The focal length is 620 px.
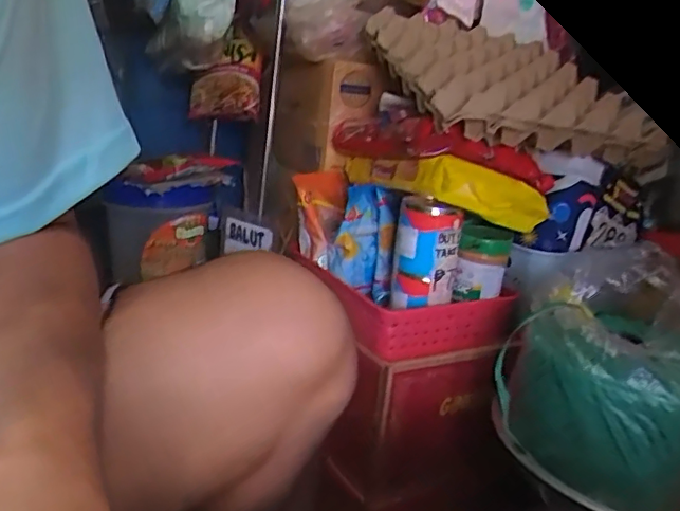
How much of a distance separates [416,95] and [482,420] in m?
0.381

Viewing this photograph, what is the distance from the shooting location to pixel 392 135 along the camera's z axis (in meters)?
0.755

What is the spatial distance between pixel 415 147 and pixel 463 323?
0.217 meters

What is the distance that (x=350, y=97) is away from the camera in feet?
2.994

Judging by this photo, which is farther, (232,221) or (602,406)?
(232,221)

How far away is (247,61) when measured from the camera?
1.016 m

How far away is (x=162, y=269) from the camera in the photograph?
3.160 ft

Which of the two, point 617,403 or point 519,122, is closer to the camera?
point 617,403

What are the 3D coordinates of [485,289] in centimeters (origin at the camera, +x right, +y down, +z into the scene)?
(17.4, 4.0, 73.5)

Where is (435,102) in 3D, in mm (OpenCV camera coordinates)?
(102, -164, 659)

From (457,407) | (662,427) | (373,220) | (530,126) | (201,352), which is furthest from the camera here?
(373,220)

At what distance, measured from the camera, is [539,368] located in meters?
0.610

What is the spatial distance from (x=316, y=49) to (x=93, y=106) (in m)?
0.574

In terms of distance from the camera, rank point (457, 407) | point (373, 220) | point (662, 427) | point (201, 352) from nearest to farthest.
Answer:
point (201, 352) → point (662, 427) → point (457, 407) → point (373, 220)

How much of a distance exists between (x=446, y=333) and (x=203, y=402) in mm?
424

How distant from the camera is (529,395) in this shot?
2.135 ft

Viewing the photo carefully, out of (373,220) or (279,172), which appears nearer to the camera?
(373,220)

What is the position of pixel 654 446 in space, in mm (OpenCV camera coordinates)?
(286, 174, 561)

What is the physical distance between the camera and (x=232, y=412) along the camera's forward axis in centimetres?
35.2

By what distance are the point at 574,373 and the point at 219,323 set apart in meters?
0.341

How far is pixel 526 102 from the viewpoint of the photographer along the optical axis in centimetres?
71.7

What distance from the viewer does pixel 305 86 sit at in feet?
3.078

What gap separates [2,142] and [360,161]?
2.046 feet
